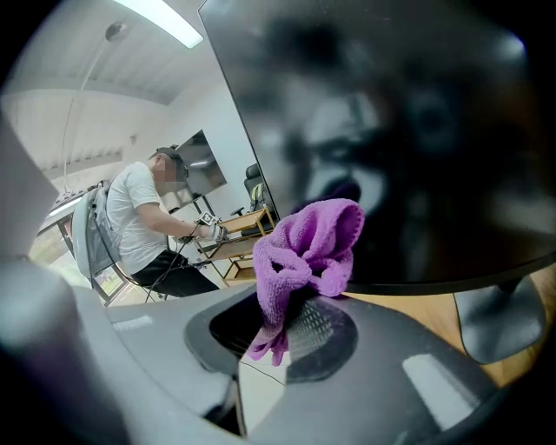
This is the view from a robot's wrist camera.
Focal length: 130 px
[INFO] the spot at column 216, row 183 camera range: 144 centimeters
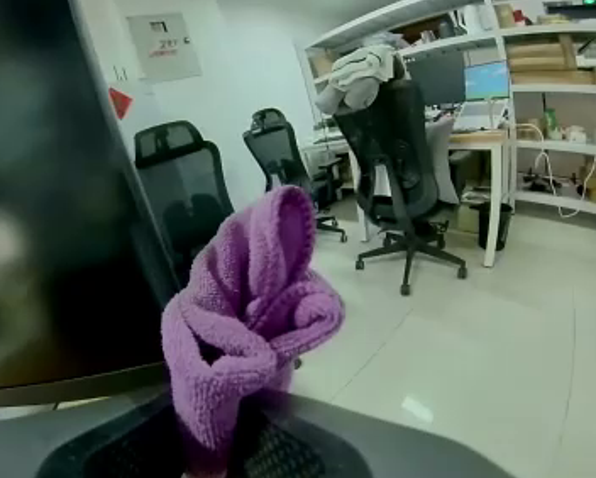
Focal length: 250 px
[INFO] the spot at column 403, row 156 camera range: 119 centimeters
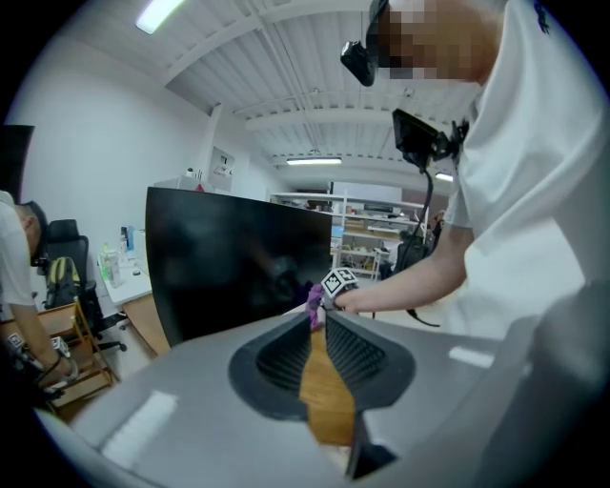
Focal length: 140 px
[INFO] the spot at column 285, row 269 camera range: 44 centimeters
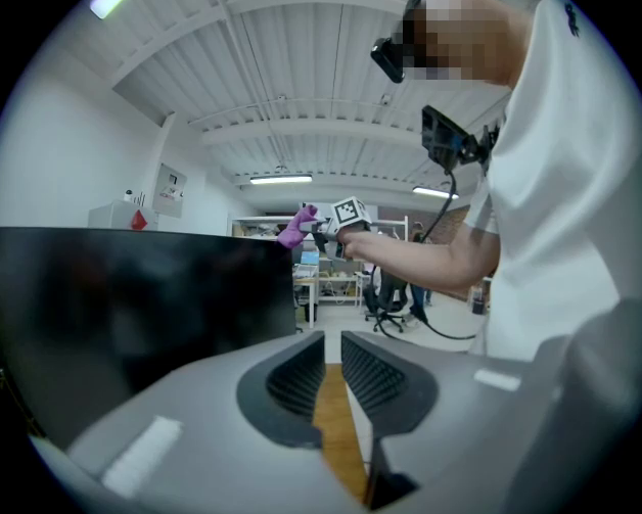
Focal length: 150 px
[INFO] the spot at column 239, row 202 camera range: 330 centimeters
